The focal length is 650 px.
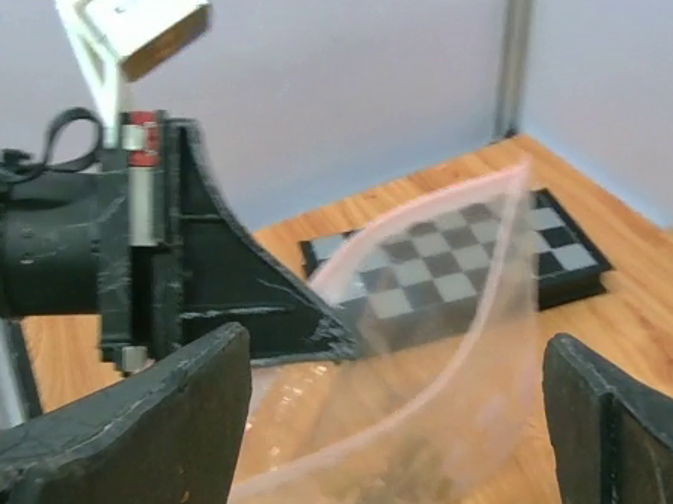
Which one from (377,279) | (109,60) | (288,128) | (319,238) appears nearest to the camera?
(109,60)

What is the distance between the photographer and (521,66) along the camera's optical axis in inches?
36.15

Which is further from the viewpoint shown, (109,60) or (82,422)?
(109,60)

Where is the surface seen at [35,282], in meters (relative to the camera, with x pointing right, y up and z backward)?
(-0.108, -0.011, -0.249)

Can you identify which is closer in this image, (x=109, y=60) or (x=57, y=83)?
(x=109, y=60)

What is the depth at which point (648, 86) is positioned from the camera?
73.2cm

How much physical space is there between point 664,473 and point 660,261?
74.6cm

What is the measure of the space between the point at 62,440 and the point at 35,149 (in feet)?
2.24

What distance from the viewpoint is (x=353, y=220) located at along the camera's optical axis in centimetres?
82.7

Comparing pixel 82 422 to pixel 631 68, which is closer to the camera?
pixel 82 422

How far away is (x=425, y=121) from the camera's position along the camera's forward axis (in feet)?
3.02

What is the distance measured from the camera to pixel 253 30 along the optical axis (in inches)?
28.87

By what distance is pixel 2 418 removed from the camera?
0.64 m

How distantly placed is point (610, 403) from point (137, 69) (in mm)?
217

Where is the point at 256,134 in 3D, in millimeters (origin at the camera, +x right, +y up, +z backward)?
(-94, 143, -810)

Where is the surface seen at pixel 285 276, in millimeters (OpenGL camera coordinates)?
(-20, -10, -277)

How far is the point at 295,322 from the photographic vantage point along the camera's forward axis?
0.28m

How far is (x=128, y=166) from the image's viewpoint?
24.1cm

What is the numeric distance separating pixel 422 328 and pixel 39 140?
549mm

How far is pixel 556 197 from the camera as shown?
2.726 feet

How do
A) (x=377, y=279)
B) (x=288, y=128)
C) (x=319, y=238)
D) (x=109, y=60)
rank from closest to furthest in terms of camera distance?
(x=109, y=60) < (x=377, y=279) < (x=319, y=238) < (x=288, y=128)

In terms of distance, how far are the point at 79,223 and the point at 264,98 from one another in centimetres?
56.6

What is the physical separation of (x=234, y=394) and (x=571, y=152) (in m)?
0.85
